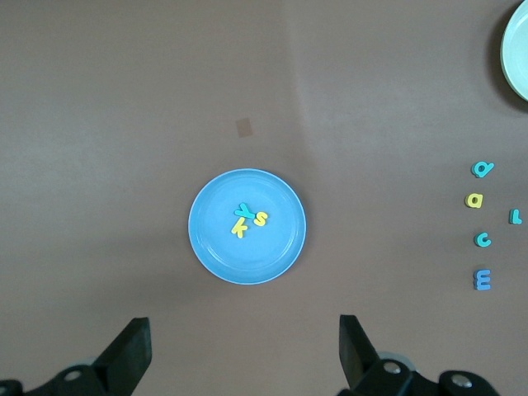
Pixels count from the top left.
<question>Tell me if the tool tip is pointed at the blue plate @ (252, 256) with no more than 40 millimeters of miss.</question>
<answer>nope</answer>
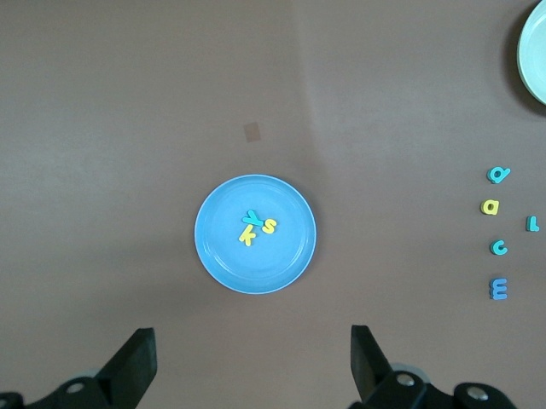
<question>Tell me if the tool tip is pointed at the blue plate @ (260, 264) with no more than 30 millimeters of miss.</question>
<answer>nope</answer>
